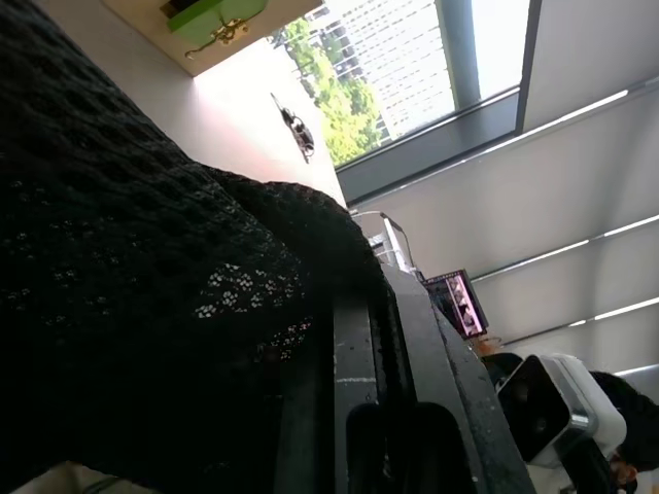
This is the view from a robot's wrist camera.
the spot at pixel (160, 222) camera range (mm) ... 74
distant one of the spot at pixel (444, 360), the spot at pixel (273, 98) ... spot at pixel (273, 98)
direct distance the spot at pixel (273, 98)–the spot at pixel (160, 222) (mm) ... 544
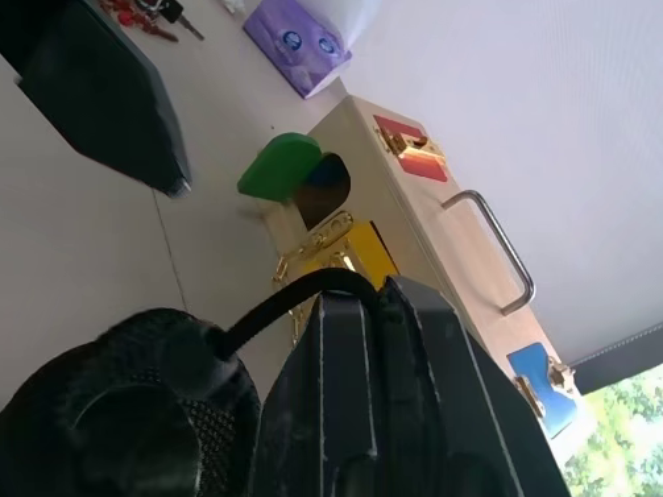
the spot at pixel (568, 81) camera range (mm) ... 825
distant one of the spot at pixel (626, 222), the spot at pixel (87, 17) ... spot at pixel (626, 222)
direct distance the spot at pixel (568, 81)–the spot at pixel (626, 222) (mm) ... 277
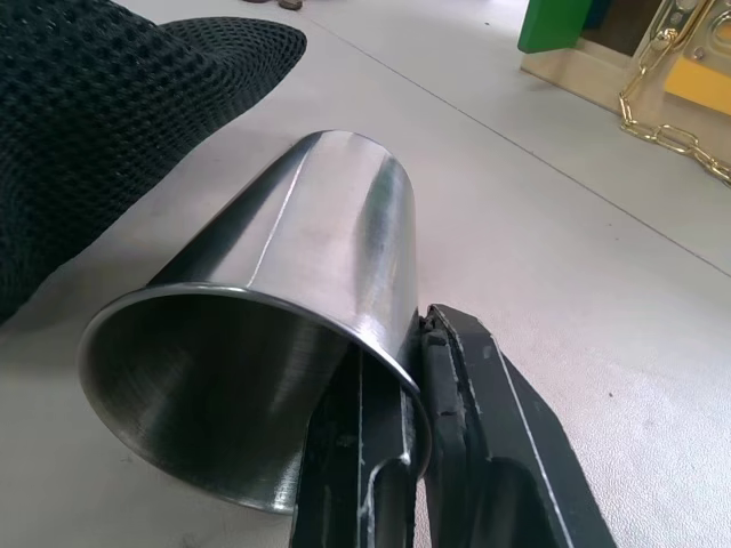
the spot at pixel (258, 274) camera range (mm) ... 67
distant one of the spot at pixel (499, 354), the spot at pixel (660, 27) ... spot at pixel (660, 27)
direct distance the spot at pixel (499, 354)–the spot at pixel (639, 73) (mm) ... 272
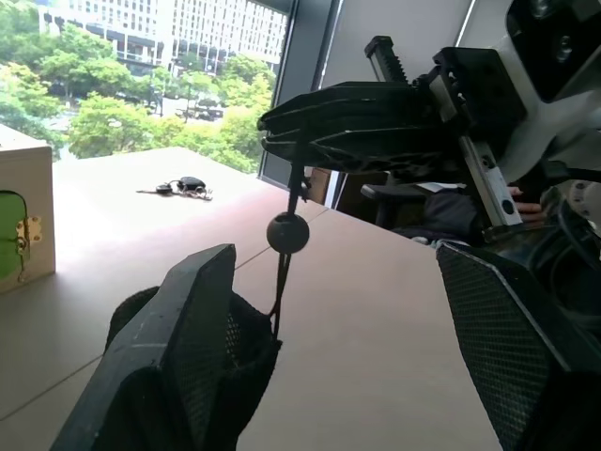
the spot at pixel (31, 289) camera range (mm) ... 315
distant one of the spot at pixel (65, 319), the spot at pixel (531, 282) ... spot at pixel (65, 319)
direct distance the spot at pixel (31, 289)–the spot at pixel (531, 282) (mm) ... 371
